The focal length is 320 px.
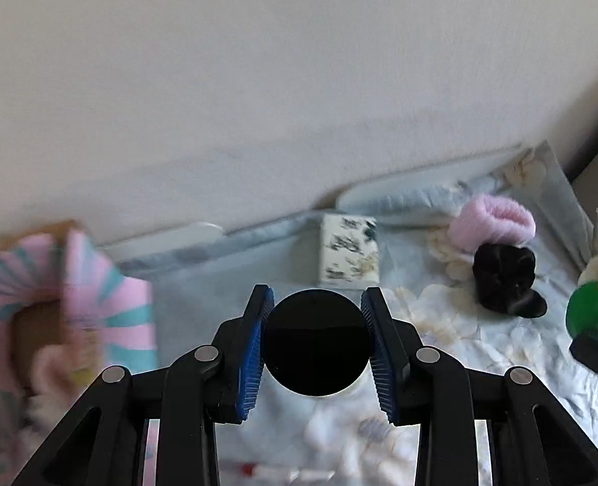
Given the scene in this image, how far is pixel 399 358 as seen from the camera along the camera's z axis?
0.08 m

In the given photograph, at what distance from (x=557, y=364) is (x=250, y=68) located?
0.39m

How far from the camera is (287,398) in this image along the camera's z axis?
23.8cm

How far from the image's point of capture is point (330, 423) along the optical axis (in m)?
0.23

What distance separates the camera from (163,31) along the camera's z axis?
0.420ft

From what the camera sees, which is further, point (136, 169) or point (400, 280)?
point (400, 280)

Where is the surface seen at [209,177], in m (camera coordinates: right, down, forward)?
(-0.066, -0.048, 0.223)

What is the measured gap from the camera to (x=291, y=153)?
0.22 m

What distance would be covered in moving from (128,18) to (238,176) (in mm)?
139

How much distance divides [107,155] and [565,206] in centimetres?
47.3

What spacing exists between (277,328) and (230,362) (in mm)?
26

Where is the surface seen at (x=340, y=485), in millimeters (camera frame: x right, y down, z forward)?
(29, 196, 197)

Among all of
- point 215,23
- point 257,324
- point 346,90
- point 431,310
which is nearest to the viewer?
point 257,324

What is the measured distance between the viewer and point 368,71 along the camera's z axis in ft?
0.60

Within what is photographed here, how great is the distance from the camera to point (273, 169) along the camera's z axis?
0.766ft

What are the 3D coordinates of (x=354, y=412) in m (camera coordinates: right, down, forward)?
(0.043, 0.139, 0.229)

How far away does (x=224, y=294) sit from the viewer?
28.4 centimetres

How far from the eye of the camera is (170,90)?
6.28 inches

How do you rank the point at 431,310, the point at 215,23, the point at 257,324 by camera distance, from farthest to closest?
the point at 431,310 > the point at 215,23 > the point at 257,324

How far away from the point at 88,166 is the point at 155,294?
0.436ft

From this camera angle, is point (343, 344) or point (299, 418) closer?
point (343, 344)

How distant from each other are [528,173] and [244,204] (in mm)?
359

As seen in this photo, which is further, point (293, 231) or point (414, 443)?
point (293, 231)
